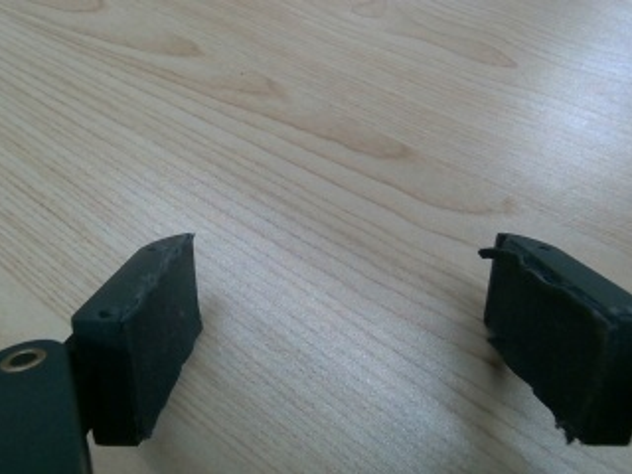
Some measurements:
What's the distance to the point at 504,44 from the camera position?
157 mm
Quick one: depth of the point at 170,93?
143 mm
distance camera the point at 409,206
122 mm
